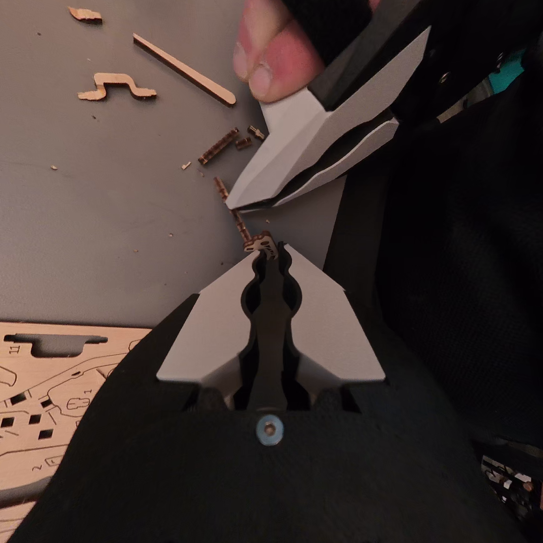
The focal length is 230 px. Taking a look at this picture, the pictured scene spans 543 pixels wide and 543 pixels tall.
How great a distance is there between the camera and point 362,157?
0.136 meters

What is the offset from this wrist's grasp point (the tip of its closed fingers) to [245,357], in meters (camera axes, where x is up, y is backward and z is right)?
(-0.042, 0.082, -0.008)

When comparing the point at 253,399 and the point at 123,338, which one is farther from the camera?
the point at 253,399

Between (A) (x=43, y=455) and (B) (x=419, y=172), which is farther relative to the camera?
(B) (x=419, y=172)

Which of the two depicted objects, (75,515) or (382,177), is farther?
(382,177)

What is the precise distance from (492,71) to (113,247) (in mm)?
215

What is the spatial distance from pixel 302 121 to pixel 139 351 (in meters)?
0.103

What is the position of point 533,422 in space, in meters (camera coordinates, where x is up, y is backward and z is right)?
(-0.123, -0.185, 0.213)

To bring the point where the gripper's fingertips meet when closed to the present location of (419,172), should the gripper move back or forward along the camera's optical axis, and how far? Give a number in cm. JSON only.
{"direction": "forward", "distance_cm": 7.2}

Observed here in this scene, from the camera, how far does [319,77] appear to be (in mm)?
87

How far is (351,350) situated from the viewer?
0.071 m

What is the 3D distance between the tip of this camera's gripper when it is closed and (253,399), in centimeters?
10.5

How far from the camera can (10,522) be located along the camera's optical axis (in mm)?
93

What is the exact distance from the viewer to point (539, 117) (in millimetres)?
151

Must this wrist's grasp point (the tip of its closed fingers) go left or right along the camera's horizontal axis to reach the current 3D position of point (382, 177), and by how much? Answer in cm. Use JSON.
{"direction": "right", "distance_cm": 11.1}

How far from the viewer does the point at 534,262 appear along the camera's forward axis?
0.492 feet

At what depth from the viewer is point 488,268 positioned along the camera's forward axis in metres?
0.171

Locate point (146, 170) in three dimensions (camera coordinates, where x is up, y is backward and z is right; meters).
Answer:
(0.052, -0.118, -0.065)

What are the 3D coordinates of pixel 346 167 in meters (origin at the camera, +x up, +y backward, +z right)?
(0.062, -0.135, 0.044)

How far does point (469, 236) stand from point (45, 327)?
269mm

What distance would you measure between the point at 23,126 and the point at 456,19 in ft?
0.560

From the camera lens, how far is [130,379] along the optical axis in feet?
0.206

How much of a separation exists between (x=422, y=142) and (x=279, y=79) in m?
0.213

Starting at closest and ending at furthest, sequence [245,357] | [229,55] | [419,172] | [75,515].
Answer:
[75,515] → [245,357] → [229,55] → [419,172]

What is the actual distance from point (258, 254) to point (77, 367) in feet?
0.325

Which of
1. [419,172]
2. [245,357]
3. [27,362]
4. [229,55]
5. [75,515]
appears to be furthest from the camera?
[419,172]

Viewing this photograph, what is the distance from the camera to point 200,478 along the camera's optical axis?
0.139ft
